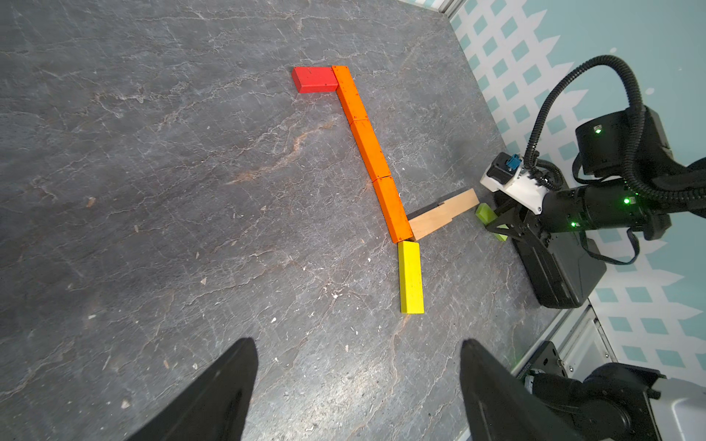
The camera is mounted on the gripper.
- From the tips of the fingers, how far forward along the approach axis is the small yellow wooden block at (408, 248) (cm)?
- 22.3cm
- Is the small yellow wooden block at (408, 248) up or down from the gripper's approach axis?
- Down
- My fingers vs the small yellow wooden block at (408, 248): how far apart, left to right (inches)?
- Right: 2.9in
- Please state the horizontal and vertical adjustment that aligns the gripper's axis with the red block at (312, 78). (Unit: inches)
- Left: 2.4in / up: 3.6in
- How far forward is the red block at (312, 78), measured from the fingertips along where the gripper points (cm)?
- 33.1cm
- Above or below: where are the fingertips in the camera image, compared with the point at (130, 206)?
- Below
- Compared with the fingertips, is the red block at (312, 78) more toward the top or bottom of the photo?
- Top
